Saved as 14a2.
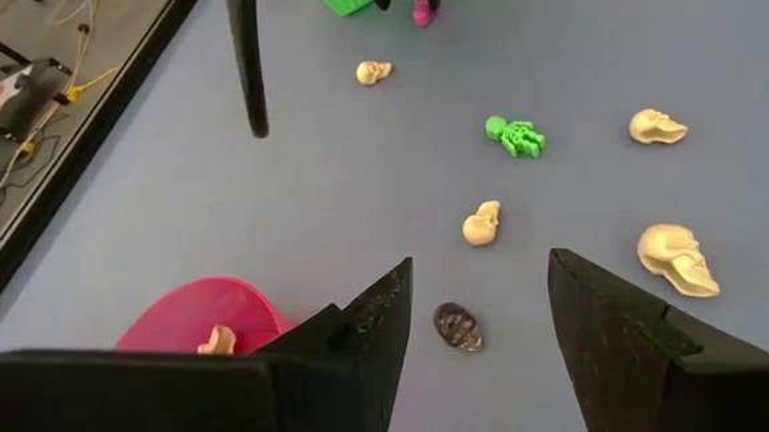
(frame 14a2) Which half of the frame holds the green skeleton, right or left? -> right
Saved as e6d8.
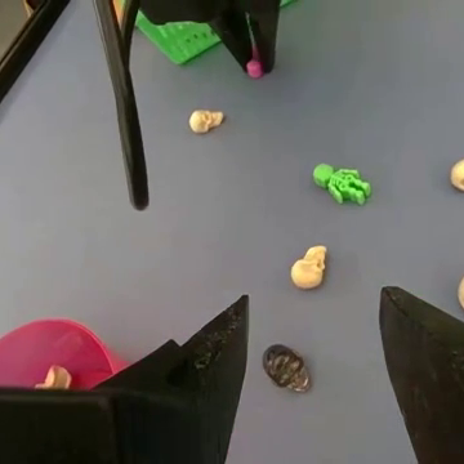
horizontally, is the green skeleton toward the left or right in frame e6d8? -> right
